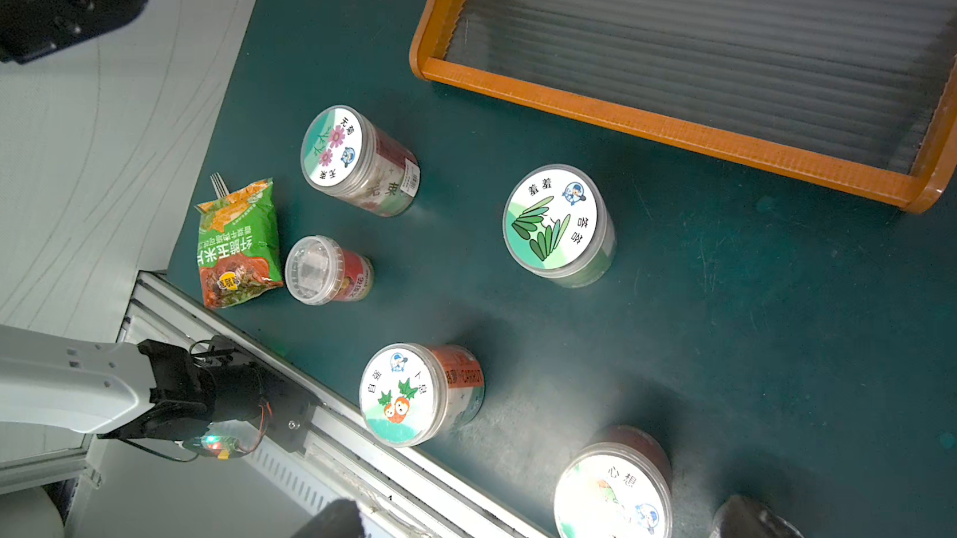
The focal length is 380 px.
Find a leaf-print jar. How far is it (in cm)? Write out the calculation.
Pixel: (559, 230)
Edges: (509, 249), (605, 208)
Apparent size = sqrt((605 - 509)^2 + (249 - 208)^2) = 104 px
True size: about 8.2 cm
Distance = focal length * true size / apparent size = 380 * 8.2 / 104 = 30.0 cm
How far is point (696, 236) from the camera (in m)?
0.35
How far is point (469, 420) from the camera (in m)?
0.41
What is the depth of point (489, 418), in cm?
40.1
